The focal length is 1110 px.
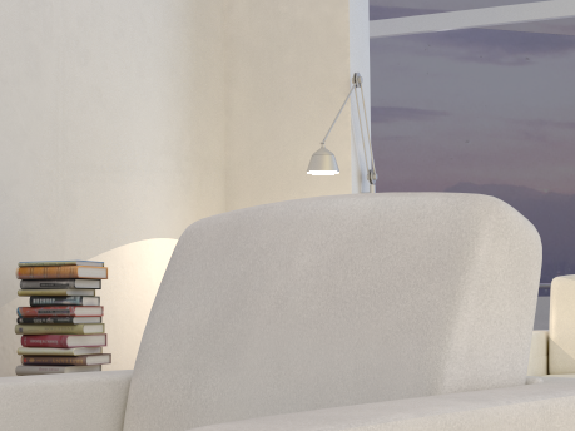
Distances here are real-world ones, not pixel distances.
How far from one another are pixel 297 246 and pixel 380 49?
11371 mm

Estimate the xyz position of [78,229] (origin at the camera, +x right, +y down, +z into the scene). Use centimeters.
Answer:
(-86, 6, 456)

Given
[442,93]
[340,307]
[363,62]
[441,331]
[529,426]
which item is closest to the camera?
[529,426]

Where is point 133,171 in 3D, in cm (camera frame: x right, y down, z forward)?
(-70, -20, 501)

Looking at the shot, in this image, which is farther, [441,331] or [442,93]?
[442,93]

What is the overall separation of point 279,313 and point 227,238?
219 mm

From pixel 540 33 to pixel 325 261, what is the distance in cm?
1249

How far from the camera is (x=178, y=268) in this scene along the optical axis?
73.2 inches

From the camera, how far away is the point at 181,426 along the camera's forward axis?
1.69 metres

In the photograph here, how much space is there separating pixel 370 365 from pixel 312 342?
11 cm

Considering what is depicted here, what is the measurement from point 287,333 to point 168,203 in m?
3.76

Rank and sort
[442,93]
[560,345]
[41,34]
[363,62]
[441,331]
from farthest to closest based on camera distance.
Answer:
[442,93] → [363,62] → [560,345] → [41,34] → [441,331]

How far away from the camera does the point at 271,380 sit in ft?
5.23

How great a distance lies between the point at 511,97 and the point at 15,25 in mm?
9871

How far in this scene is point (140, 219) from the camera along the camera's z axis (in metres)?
5.06

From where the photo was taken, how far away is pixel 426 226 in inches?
61.3

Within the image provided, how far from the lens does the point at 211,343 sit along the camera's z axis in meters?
1.71

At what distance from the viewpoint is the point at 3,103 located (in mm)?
4116

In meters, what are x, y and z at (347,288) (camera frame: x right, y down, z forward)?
(0.09, 0.10, 1.58)

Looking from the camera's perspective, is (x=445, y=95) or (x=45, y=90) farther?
(x=445, y=95)

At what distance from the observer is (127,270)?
4923 mm

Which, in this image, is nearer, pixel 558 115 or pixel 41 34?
pixel 41 34

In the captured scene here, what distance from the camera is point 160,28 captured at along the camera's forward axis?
5.33 metres
